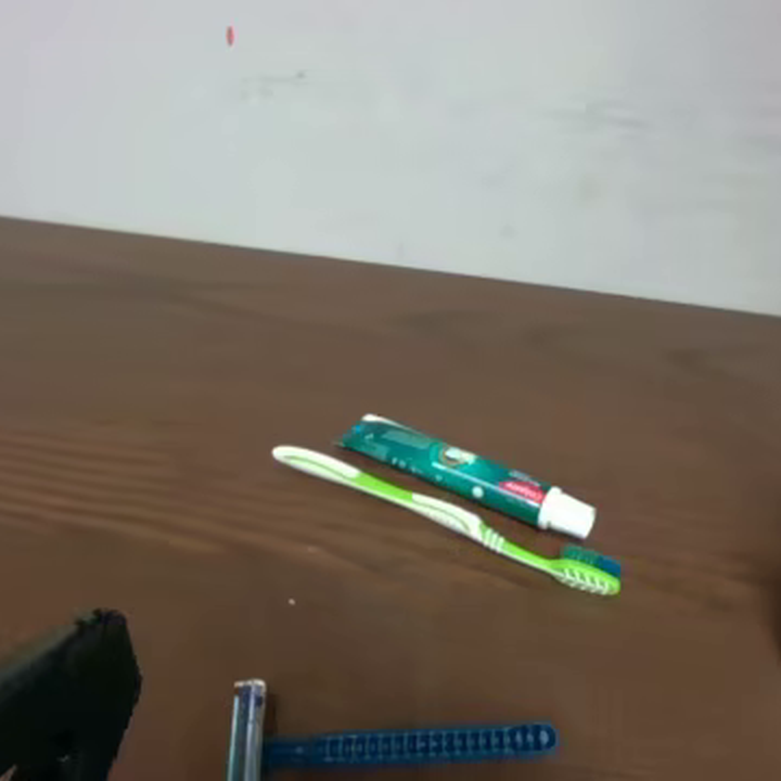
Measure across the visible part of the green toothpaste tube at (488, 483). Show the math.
Real span ≈ 14.0 cm
Endpoints: (353, 427), (592, 526)
Apparent span = √((592 - 353)² + (526 - 427)²) = 259 px
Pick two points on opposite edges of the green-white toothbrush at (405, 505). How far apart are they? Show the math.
Real span ≈ 18.2 cm
Endpoints: (275, 458), (618, 582)
Apparent span = √((618 - 275)² + (582 - 458)²) = 365 px
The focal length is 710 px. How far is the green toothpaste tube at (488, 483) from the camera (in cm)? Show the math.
Distance = focal length × real span / apparent span = 710 × 14.0 / 259 = 38.4 cm
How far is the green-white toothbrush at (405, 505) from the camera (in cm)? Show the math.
Distance = focal length × real span / apparent span = 710 × 18.2 / 365 = 35.4 cm
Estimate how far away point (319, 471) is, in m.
0.36
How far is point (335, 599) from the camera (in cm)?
30.3
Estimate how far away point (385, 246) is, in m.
0.61
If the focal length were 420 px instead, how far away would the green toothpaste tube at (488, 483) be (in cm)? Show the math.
Distance = focal length × real span / apparent span = 420 × 14.0 / 259 = 22.7 cm
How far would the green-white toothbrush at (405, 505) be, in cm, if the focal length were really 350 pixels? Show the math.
Distance = focal length × real span / apparent span = 350 × 18.2 / 365 = 17.5 cm
